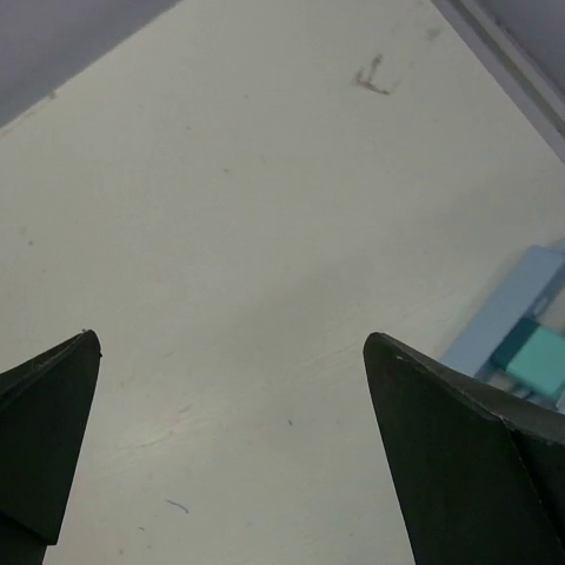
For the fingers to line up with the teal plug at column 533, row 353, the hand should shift 21.6 centimeters right.
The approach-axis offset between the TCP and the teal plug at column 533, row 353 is 9.5 centimeters.
